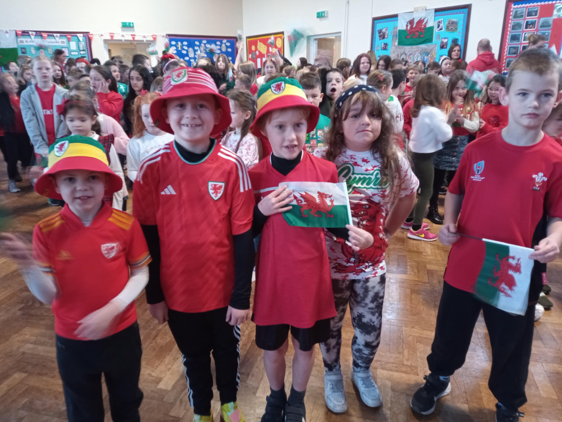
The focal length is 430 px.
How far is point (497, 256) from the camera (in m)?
1.464
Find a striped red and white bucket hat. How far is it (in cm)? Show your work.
Location: (187, 89)
Edge pixels: (152, 101), (227, 99)
Apparent size = √((227 - 152)² + (101 - 99)²) = 75 px
True size ≈ 23.4 cm
Distance = focal length × true size / apparent size = 430 × 23.4 / 75 = 134.2 cm
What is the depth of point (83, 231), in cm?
129.9
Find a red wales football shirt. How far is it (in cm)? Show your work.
Location: (291, 254)
Edge pixels: (293, 325), (303, 151)
Apparent size = √((303 - 293)² + (325 - 151)²) = 174 px
True size ≈ 58.0 cm
Distance = focal length × true size / apparent size = 430 × 58.0 / 174 = 143.3 cm
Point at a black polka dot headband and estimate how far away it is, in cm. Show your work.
Location: (353, 92)
Edge pixels: (335, 102), (374, 86)
Apparent size = √((374 - 335)² + (102 - 86)²) = 42 px
True size ≈ 14.8 cm
Distance = focal length × true size / apparent size = 430 × 14.8 / 42 = 151.5 cm
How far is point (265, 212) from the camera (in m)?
1.414
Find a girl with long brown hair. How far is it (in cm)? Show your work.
Location: (370, 213)
Edge pixels: (343, 411), (370, 87)
Apparent size = √((370 - 343)² + (411 - 87)²) = 325 px
True size ≈ 121.2 cm
Distance = focal length × true size / apparent size = 430 × 121.2 / 325 = 160.4 cm
